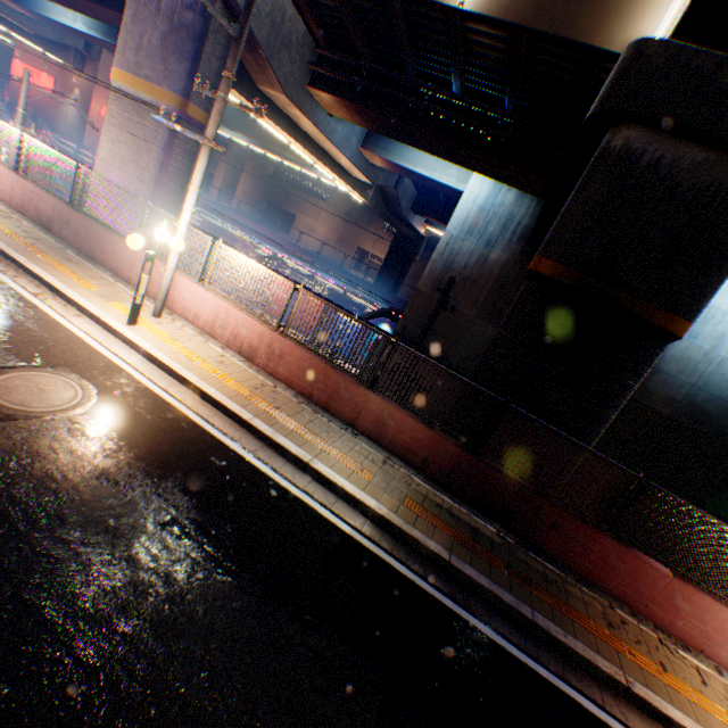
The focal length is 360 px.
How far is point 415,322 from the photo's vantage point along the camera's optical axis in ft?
61.0

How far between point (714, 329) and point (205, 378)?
18.7 meters

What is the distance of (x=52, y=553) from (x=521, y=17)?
12.3m

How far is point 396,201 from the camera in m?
26.5

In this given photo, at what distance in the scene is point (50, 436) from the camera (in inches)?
186

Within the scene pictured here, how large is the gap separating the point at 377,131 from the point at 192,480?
14.7 metres

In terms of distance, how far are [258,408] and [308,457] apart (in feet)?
5.03

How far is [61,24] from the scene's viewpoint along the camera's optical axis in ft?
80.4

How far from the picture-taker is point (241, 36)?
7141 mm

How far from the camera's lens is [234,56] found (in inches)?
285

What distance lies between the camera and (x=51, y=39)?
30078 mm

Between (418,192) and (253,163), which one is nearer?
(418,192)

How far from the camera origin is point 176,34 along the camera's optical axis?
33.6 feet

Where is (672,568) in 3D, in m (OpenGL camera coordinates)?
(5.37, -3.55, -6.33)

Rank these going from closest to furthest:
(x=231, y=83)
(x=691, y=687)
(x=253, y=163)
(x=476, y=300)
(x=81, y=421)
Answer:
1. (x=81, y=421)
2. (x=691, y=687)
3. (x=231, y=83)
4. (x=476, y=300)
5. (x=253, y=163)

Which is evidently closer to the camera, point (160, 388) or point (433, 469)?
point (160, 388)

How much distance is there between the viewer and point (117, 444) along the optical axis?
5109 mm

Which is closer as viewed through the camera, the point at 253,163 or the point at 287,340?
the point at 287,340

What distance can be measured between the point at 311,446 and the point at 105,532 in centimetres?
342

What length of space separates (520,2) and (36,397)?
12036mm

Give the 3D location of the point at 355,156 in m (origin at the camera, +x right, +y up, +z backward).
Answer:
(-0.43, 10.54, -18.48)

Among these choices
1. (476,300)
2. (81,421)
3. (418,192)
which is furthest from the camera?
(418,192)

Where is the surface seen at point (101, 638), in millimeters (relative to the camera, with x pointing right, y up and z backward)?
(-2255, -2363, -3131)
